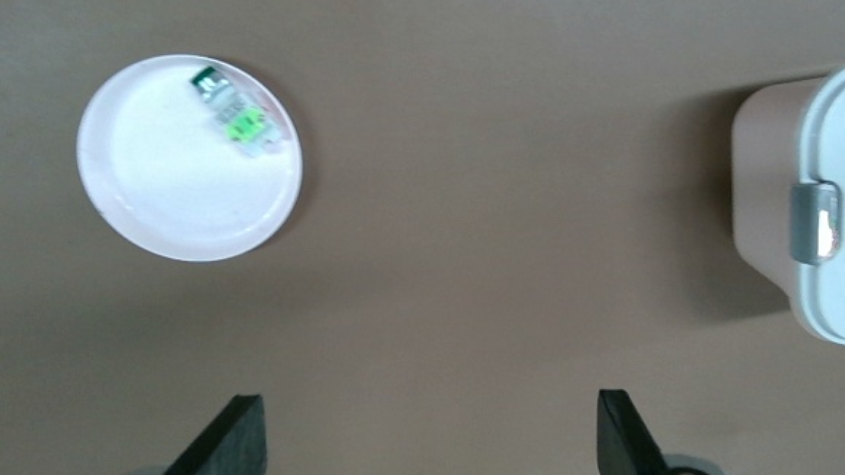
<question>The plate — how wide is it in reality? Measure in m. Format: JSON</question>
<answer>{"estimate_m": 0.187}</answer>
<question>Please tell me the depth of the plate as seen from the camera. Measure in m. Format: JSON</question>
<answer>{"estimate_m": 0.513}</answer>
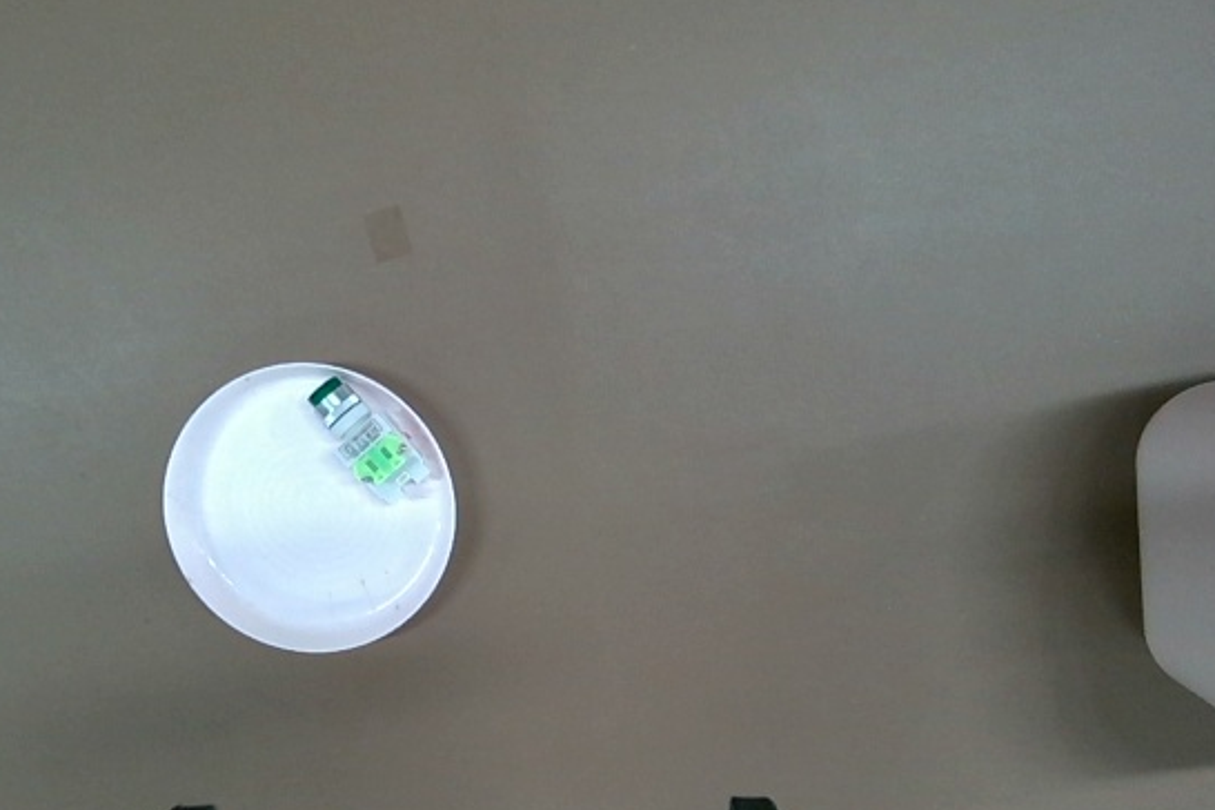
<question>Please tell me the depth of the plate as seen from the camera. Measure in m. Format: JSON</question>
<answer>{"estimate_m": 0.560}</answer>
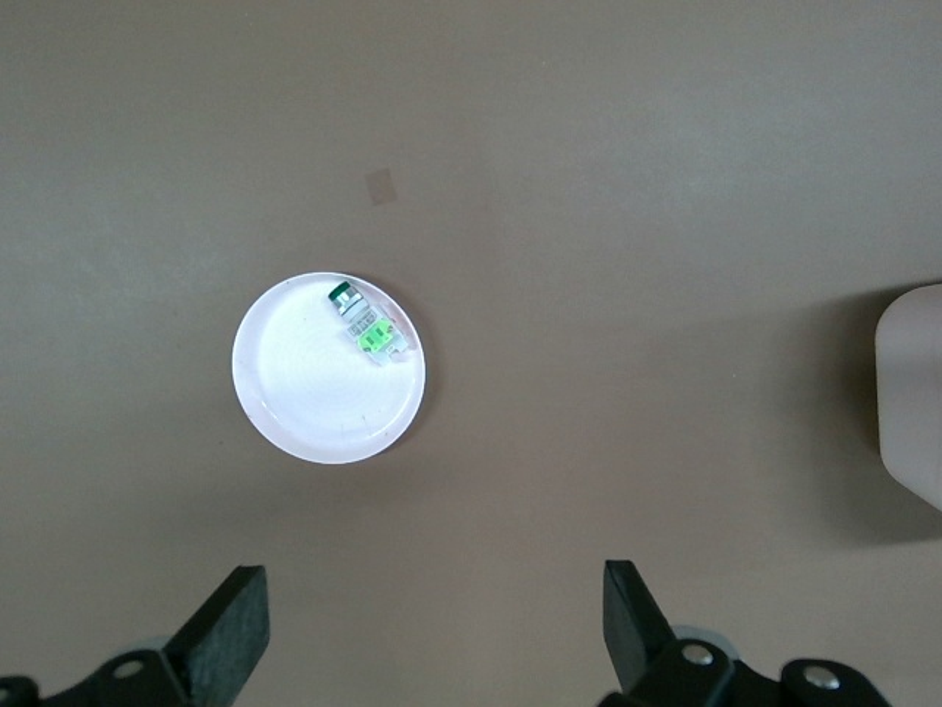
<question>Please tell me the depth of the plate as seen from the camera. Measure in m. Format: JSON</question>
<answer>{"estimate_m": 0.561}</answer>
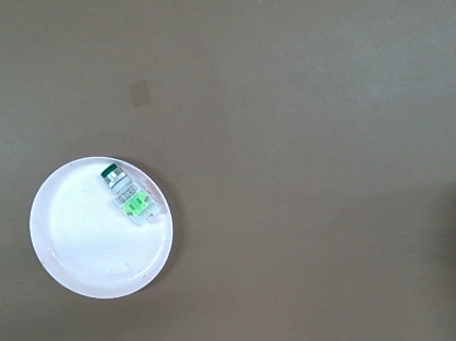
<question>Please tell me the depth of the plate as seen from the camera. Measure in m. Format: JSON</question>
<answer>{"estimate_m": 0.561}</answer>
